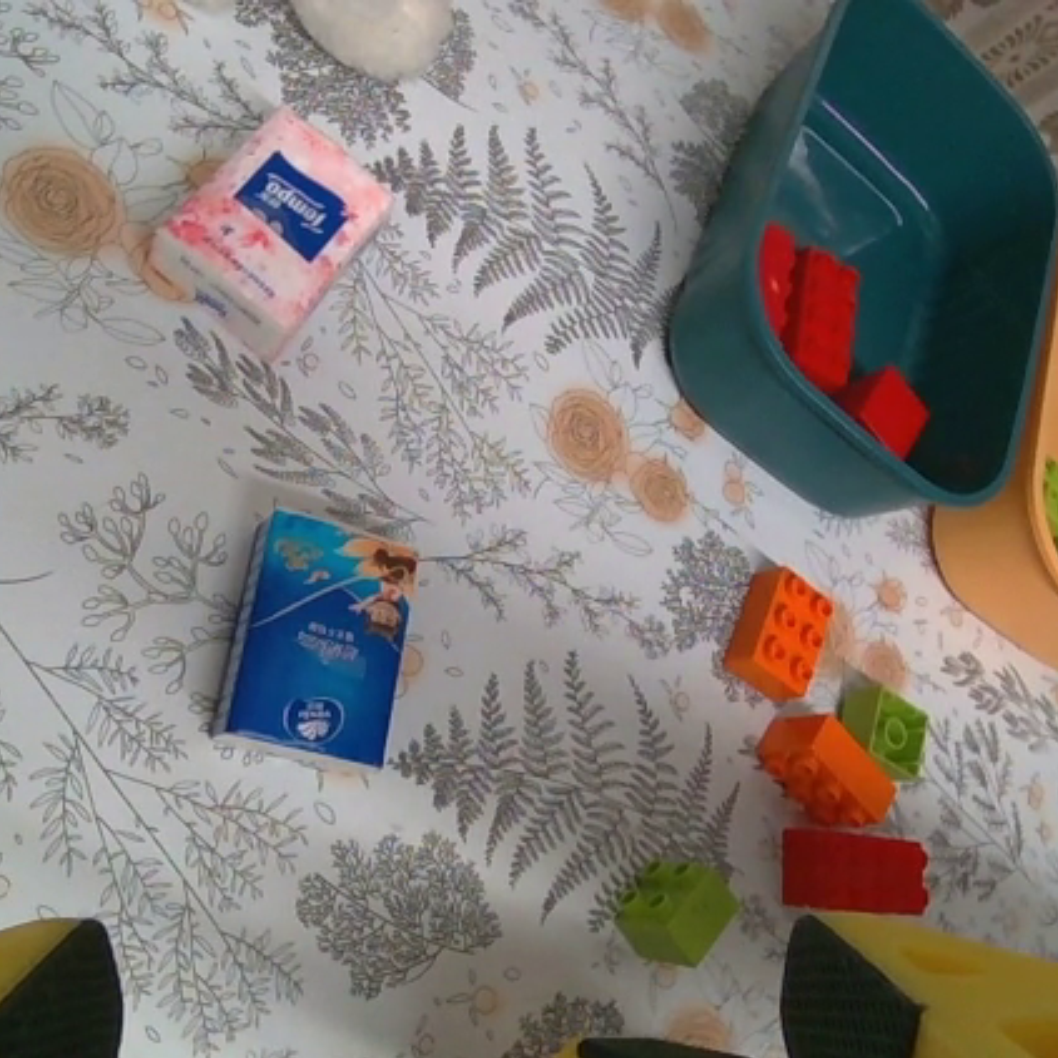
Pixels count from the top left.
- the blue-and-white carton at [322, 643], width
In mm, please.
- Roughly 53 millimetres.
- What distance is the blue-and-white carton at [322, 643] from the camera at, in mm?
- Roughly 306 millimetres.
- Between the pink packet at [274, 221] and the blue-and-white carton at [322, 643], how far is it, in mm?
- Roughly 143 millimetres.
